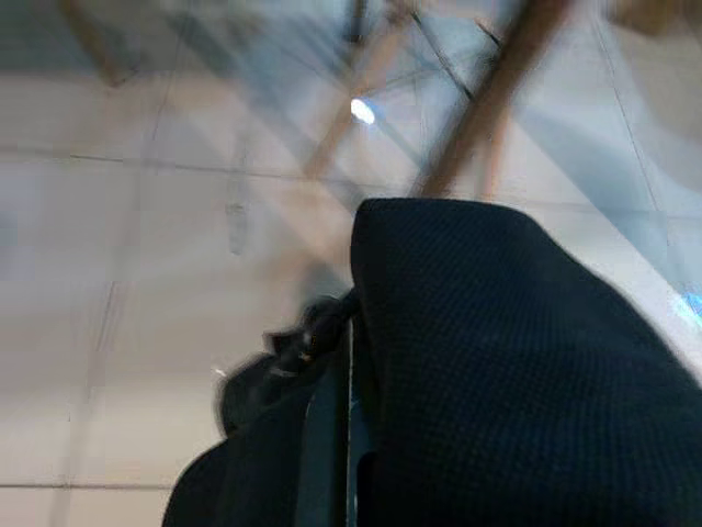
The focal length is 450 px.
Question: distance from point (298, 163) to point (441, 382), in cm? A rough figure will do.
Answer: Somewhere around 93 cm.

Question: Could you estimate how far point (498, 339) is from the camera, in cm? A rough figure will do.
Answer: Point (498, 339) sits about 7 cm away.

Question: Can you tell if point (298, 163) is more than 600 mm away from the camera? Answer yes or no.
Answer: yes

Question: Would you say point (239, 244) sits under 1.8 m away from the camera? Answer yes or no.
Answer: yes

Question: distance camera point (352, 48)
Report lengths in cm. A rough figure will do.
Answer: It's roughly 111 cm from the lens.

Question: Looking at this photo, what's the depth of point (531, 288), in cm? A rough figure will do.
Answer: Approximately 8 cm.

